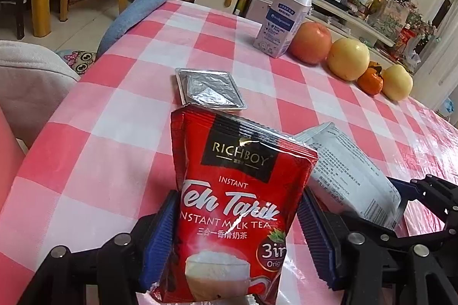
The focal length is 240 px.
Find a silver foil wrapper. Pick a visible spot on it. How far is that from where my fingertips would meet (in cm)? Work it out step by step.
Where the fingertips would meet: pixel (238, 194), depth ≈ 13.1 cm
Silver foil wrapper: pixel (211, 88), depth ≈ 22.5 cm
Ahead = object depth − fingertip depth = 22.5 − 13.1 = 9.4 cm
Right of the fingertips ≈ -2.7 cm
Down from the fingertips ≈ -7.9 cm
Distance = √(ahead² + right² + down²) = √(9.4² + (-2.7)² + (-7.9)²) = 12.6 cm
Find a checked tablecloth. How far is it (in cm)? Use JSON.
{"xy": [109, 121], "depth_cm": 17.1}
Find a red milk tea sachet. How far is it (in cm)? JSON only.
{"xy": [238, 209], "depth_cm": 9.9}
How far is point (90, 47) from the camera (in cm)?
92.5
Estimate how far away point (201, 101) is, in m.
0.206
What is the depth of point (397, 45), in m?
1.364
